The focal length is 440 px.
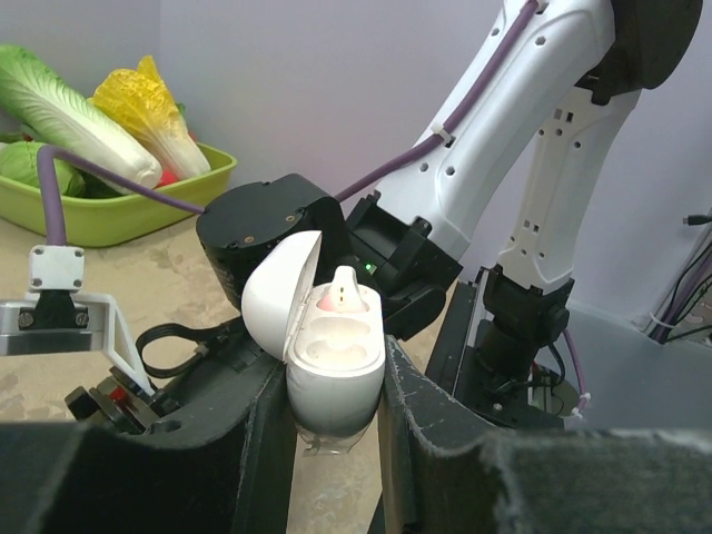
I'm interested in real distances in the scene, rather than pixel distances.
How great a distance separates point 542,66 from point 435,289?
0.493 feet

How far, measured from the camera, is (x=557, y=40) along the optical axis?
0.26m

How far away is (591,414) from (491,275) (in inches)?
8.24

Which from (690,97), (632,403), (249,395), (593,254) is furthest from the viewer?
(593,254)

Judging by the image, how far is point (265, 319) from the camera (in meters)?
0.10

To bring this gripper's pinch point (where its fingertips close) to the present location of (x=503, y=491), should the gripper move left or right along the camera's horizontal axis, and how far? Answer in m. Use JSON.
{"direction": "right", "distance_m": 0.018}

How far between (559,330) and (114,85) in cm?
66.0

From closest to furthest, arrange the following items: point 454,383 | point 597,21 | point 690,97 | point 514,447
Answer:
point 514,447
point 597,21
point 454,383
point 690,97

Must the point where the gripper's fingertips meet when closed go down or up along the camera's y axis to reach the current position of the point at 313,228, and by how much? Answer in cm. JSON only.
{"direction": "up", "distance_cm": 4.5}

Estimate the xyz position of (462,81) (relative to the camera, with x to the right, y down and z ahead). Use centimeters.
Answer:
(6.5, -12.3, 28.1)

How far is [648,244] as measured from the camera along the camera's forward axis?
690mm

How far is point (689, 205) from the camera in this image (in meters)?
0.65

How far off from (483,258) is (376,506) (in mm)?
539

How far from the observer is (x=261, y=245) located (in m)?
0.19

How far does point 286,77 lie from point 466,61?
0.32 metres

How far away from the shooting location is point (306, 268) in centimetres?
12.2

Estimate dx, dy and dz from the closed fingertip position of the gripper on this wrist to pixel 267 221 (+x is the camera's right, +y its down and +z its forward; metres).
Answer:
(-0.036, -0.047, 0.055)

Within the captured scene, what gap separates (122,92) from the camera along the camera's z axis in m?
0.60

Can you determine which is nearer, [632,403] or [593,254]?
[632,403]

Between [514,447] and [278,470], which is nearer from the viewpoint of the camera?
[514,447]

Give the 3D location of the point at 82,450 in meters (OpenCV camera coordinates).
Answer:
(-0.022, 0.014, 0.034)

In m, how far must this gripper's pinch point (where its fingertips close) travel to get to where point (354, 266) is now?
0.10

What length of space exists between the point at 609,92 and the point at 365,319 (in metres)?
0.31

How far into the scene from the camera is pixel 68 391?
37.8cm

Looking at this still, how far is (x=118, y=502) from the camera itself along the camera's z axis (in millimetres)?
40

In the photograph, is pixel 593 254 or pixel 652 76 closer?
pixel 652 76

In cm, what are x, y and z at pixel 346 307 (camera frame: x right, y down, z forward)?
(-0.5, 1.0, 11.9)
